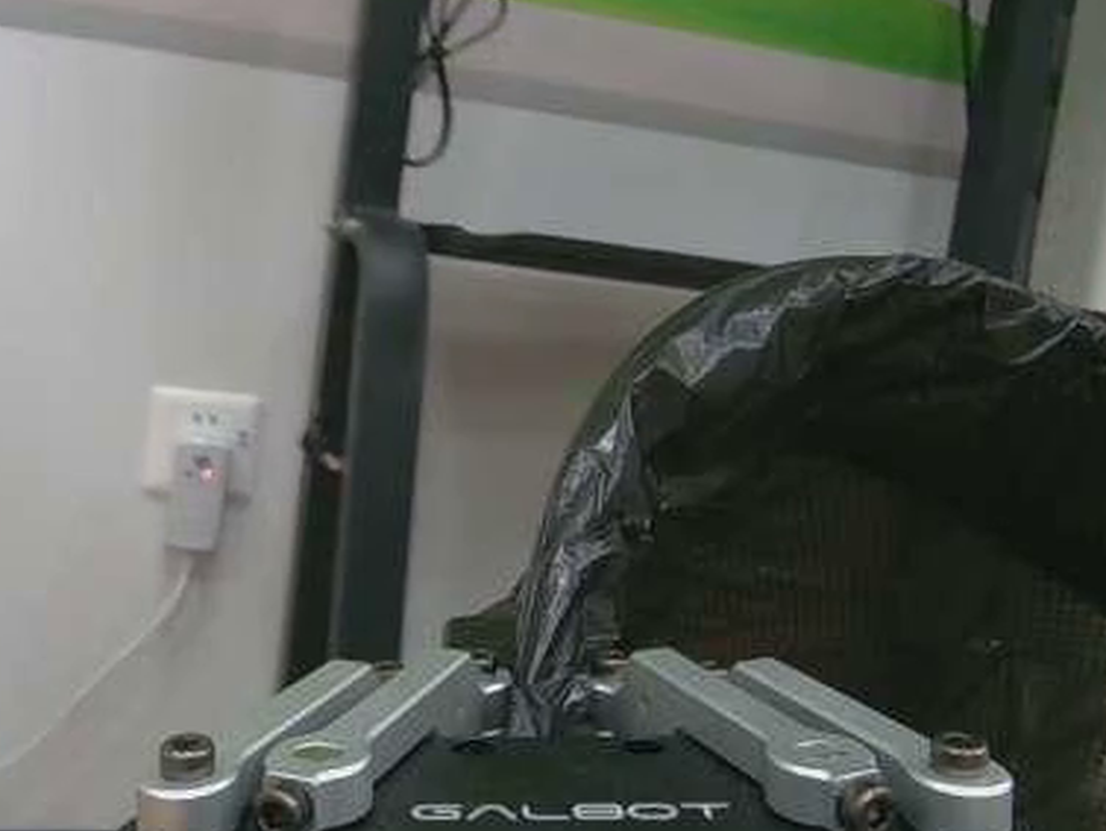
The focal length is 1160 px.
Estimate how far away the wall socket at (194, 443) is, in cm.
90.9
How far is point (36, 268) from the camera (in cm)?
88.0
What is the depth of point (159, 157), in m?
0.89
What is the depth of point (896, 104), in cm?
103.9
